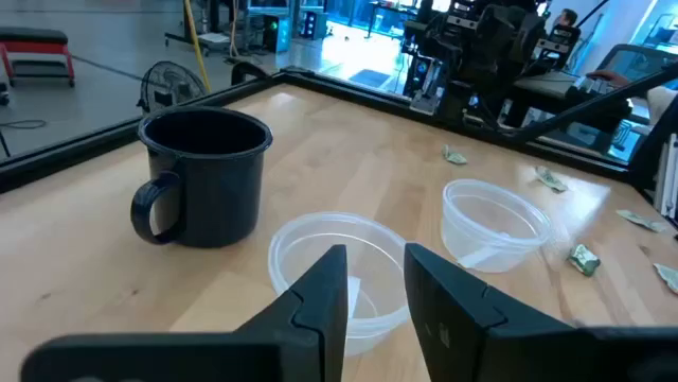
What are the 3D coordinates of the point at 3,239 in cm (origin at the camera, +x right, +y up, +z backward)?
(-25.5, -3.3, -25.6)

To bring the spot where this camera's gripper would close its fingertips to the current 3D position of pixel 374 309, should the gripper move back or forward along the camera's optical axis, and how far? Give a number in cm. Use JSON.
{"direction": "forward", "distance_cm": 15.9}

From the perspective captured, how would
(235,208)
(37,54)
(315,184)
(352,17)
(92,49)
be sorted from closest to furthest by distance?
(235,208) → (315,184) → (37,54) → (92,49) → (352,17)

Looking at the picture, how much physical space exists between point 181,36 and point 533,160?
4943mm

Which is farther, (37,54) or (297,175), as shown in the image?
(37,54)

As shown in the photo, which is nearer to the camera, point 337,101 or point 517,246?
point 517,246

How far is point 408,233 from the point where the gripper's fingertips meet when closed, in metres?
0.262

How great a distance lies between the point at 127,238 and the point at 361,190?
251 mm

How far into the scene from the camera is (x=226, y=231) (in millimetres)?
292

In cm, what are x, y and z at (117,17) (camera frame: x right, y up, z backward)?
(-324.6, 256.0, -489.3)

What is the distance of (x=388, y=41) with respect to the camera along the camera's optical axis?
180.24 inches

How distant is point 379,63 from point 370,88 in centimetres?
378.5

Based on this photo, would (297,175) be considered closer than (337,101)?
Yes

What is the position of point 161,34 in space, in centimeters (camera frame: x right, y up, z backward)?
(-248.4, 220.9, -467.8)

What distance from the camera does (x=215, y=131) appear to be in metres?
0.323

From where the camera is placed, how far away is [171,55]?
157.33 inches

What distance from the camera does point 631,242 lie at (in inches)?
17.71

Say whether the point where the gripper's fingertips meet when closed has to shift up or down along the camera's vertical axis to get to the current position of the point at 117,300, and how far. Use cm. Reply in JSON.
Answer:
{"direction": "down", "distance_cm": 5.3}

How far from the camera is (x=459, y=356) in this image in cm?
6.8

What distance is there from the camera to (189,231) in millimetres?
280

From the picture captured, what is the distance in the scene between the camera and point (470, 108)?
0.724 metres

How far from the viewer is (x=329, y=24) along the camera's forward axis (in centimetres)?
474.3

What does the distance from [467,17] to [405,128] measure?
216 millimetres

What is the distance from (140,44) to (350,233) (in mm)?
4927

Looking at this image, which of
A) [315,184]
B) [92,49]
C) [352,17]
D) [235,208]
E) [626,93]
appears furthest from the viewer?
[352,17]

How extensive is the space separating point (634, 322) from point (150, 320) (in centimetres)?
40.6

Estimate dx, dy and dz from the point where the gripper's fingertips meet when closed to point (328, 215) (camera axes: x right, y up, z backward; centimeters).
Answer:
(-2.1, 0.2, -16.5)
